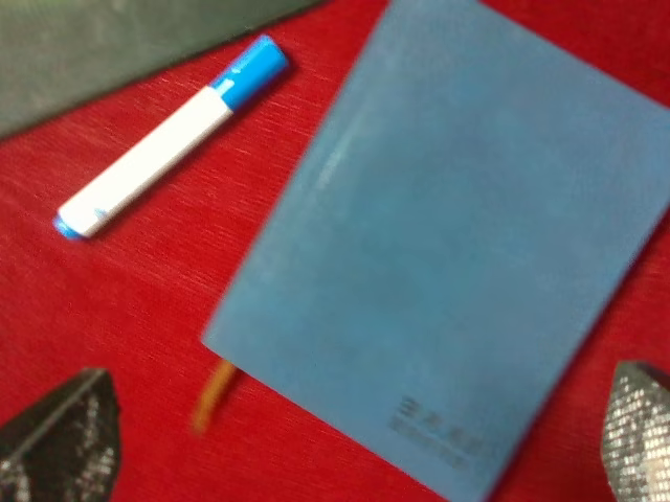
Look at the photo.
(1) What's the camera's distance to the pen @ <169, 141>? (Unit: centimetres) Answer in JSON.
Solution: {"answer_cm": 31.7}
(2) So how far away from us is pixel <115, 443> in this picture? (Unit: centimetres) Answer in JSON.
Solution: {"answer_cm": 12.1}
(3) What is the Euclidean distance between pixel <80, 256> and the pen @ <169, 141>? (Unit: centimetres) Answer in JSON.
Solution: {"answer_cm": 8.1}
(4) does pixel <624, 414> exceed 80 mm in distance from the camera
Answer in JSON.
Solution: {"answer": true}
